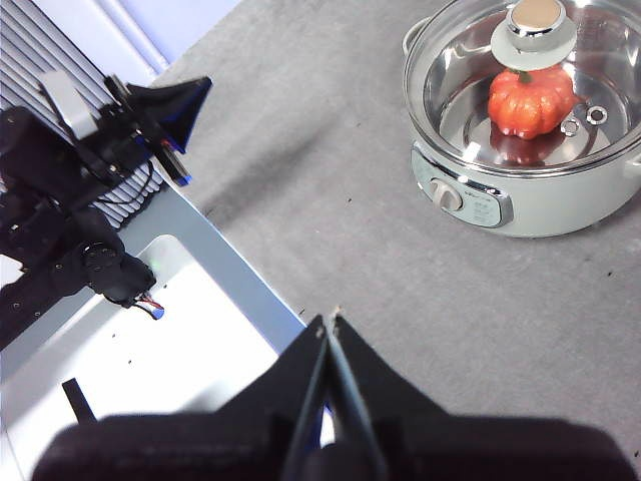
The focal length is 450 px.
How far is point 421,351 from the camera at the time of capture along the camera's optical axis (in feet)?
1.574

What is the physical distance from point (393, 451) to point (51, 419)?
655mm

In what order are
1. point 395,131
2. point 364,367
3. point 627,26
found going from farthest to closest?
point 395,131 → point 627,26 → point 364,367

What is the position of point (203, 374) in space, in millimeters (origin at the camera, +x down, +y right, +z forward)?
(162, -149, 541)

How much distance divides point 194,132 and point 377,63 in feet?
1.019

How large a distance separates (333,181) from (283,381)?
1.756 ft

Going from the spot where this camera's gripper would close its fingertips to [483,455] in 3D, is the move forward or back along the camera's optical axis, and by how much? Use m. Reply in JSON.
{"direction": "back", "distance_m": 0.081}

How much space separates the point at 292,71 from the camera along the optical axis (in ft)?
2.409

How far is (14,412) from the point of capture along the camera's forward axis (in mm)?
596

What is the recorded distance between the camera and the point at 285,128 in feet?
2.241

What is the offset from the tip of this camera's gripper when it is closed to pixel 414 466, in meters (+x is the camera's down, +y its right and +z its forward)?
(0.001, 0.010, -0.080)

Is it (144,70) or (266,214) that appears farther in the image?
(144,70)

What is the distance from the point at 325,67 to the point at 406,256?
0.357 m

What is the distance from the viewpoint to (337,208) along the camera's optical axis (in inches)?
23.31

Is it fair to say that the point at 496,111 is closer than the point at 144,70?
Yes

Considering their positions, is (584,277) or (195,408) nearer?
(584,277)

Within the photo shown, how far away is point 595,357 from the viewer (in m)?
0.427

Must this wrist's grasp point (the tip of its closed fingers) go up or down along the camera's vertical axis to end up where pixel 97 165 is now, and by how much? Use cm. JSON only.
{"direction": "up", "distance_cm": 9.4}

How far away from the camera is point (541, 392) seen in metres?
0.428

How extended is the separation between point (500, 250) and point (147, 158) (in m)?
0.385

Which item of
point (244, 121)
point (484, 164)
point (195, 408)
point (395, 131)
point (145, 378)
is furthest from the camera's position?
point (244, 121)

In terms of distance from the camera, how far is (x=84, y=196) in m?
0.441

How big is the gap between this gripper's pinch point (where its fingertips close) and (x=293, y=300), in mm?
423

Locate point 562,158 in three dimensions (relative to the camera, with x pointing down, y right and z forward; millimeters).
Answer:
(-84, 244, 474)

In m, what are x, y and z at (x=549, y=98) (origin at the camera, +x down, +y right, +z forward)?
(-0.138, 0.216, 0.445)

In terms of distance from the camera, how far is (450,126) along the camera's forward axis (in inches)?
21.24

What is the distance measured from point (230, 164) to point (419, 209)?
30.0 centimetres
